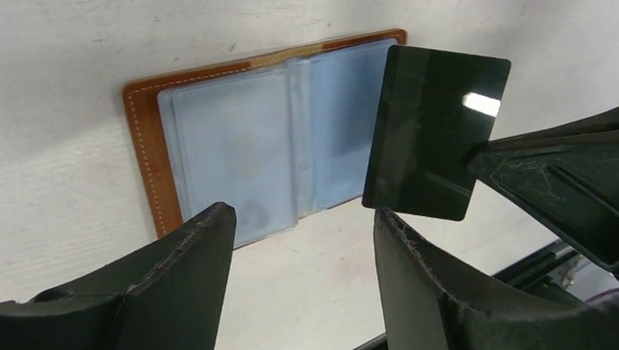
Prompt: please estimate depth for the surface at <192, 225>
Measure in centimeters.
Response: Maybe 12.1 cm.

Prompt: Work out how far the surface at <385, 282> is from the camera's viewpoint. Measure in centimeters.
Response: Close to 12.1 cm.

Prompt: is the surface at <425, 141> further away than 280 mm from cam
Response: No.

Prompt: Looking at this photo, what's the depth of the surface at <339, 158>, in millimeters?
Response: Looks like 258 mm.

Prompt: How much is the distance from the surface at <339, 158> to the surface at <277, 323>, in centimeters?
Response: Just about 12.9 cm.

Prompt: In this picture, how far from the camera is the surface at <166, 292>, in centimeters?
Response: The depth is 8.7 cm.

